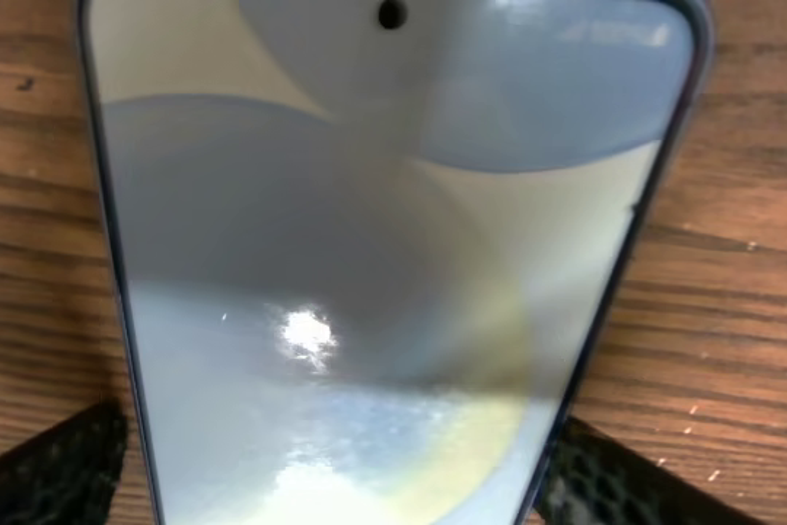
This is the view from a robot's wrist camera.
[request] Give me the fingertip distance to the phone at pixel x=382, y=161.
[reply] about 6 cm
